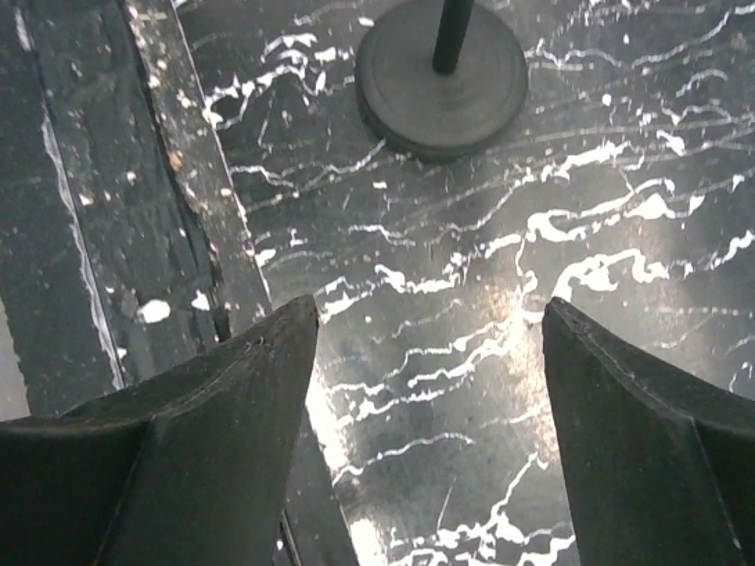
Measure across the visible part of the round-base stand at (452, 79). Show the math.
Real size ~ 11.2 cm
Endpoints: (356, 79), (527, 79)
Size in the image = 527 - 356 = 171 px
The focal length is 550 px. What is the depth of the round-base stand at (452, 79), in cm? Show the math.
Depth = focal length * real size / size in the image = 550 * 11.2 / 171 = 36.0 cm
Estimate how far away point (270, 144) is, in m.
0.360
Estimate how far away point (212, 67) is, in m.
0.369
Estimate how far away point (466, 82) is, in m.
0.354
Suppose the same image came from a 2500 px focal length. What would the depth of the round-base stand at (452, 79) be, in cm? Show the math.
Depth = focal length * real size / size in the image = 2500 * 11.2 / 171 = 163.7 cm
